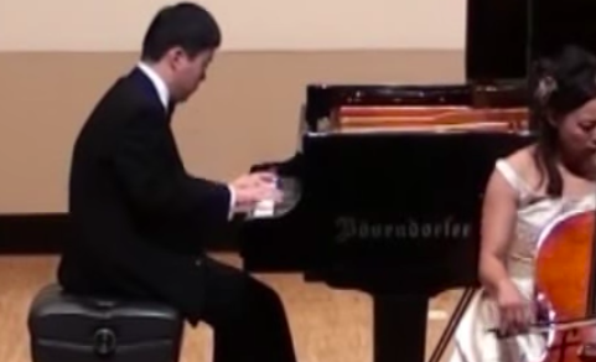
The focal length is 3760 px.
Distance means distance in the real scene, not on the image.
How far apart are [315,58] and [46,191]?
113cm

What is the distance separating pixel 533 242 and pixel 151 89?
100cm

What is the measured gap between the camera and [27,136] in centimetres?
1373

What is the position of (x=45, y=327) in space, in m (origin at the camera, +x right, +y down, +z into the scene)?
(-0.56, 0.32, 8.29)

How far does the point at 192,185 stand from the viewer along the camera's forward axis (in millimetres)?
8329

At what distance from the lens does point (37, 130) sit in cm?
1370

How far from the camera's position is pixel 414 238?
8102 millimetres

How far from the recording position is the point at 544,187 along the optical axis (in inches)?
311

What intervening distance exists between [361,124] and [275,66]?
474 centimetres

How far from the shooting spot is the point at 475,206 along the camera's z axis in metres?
8.13

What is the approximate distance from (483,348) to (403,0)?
18.5ft

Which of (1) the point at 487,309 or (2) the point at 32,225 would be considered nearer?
(1) the point at 487,309

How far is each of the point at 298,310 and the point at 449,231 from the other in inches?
176

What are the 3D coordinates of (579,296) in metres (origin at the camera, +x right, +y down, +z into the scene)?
(0.53, 0.22, 7.15)

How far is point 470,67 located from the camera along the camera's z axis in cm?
927

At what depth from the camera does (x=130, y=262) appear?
8.38 metres

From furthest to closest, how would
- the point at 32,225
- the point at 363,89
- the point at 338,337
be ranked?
the point at 32,225
the point at 338,337
the point at 363,89

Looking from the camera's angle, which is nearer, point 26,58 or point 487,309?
point 487,309

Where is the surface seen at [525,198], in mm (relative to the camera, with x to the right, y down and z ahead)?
(479, 38, 7902)

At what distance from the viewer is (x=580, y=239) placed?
7274 mm

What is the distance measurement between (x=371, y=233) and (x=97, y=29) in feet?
18.1

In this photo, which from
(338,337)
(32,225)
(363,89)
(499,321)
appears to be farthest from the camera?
(32,225)

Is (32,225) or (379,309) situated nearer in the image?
(379,309)
